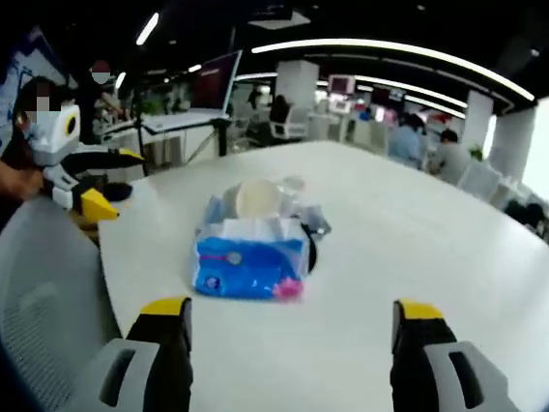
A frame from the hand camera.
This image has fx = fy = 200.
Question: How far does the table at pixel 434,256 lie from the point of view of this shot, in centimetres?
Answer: I'd say 29.3 cm.

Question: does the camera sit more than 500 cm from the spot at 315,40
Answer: No

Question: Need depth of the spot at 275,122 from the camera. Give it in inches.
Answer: That's 128.3 in.

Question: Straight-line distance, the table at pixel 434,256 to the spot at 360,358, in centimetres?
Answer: Straight line: 26.3 cm.

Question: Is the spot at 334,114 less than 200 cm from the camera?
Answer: No

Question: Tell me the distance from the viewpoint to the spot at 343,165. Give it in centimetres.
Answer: About 71.9 cm from the camera.

